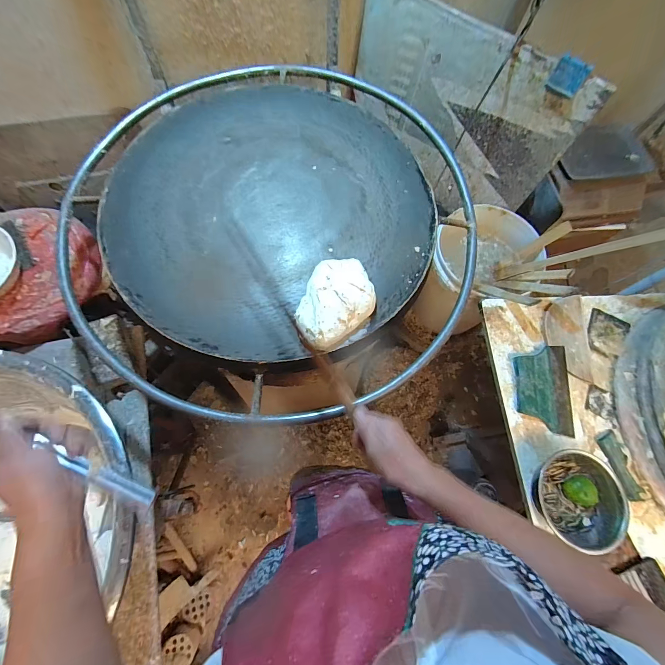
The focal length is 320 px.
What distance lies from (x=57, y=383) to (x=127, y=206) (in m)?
0.34

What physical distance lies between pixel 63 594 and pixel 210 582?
103.9cm

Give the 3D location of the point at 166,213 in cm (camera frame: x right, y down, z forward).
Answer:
(-31.2, -22.3, 60.6)

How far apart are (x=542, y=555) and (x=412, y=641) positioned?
0.747 feet

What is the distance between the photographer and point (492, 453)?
1268mm

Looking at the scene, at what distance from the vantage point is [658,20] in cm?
101.8

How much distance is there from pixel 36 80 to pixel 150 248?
62.8 centimetres

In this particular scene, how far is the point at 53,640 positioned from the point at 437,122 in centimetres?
117.3

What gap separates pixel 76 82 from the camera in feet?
2.62

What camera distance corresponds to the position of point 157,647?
1.894 feet

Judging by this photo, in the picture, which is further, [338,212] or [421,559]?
[338,212]

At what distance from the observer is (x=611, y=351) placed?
0.75 metres

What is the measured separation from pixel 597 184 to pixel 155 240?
1470 mm

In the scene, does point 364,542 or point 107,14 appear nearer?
point 364,542

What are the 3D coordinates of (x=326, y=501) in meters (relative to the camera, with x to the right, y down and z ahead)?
(-0.010, 0.264, 0.503)

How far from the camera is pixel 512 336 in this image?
752mm

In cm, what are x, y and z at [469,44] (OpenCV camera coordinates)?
(31.6, -66.7, 74.6)

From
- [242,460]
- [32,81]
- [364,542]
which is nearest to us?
[364,542]

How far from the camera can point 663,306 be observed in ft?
2.57

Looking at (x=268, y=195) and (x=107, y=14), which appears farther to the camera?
(x=107, y=14)

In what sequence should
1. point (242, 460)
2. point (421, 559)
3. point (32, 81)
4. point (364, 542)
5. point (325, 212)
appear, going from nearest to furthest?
point (421, 559), point (364, 542), point (325, 212), point (32, 81), point (242, 460)

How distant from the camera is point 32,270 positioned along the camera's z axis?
2.345ft

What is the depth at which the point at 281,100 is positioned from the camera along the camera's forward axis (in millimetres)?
725
